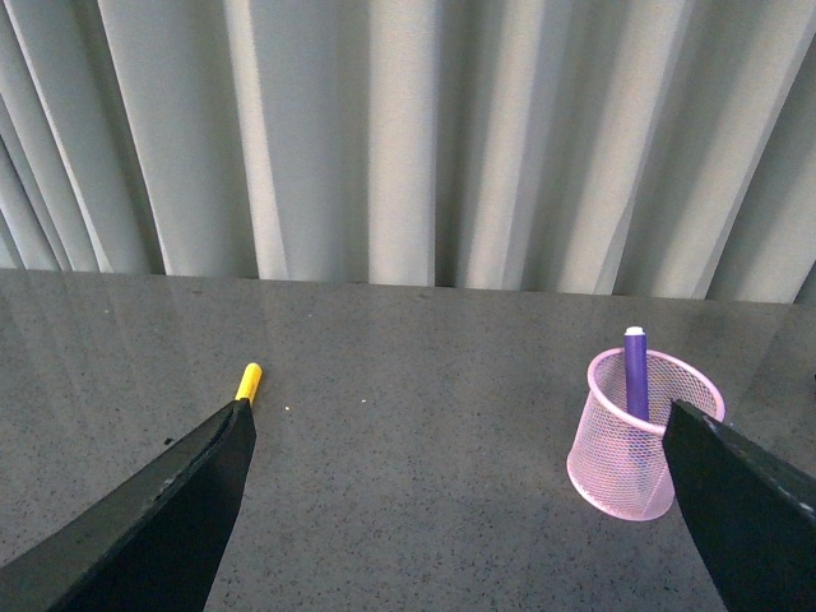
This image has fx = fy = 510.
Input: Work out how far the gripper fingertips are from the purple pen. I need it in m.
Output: 0.310 m
